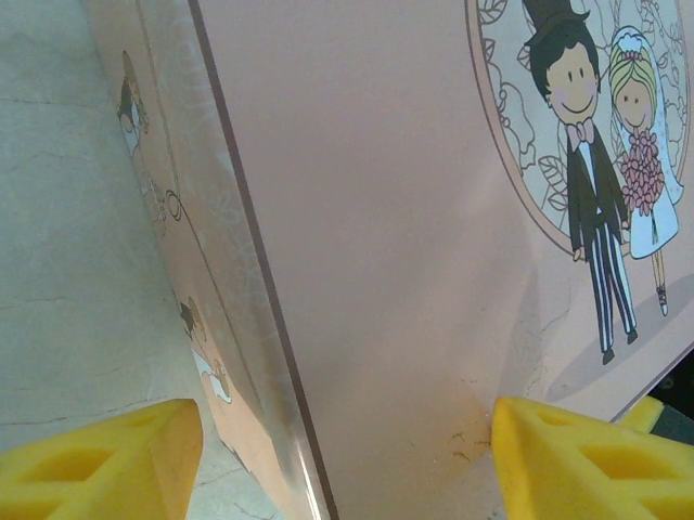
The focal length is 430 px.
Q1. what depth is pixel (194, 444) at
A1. 0.091 meters.

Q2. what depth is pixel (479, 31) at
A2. 0.092 meters.

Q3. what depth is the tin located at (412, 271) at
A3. 0.081 meters.

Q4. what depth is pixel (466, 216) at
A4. 0.089 meters.

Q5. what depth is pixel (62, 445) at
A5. 0.070 meters.

